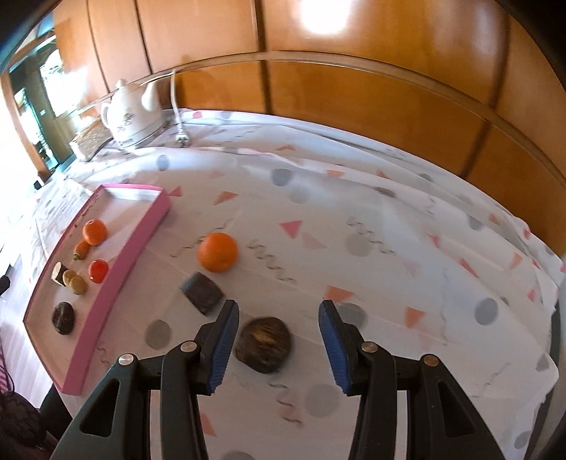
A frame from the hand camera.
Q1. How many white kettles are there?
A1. Just one

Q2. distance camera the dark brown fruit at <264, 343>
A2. 15.8cm.

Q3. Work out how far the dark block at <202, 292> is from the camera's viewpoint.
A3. 17.7cm.

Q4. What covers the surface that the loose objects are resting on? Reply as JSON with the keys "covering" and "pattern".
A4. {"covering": "white cloth", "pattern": "triangles and dots"}

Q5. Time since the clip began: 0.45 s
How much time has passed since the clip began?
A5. 0.45 s has passed since the clip began.

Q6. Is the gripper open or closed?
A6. The gripper is open.

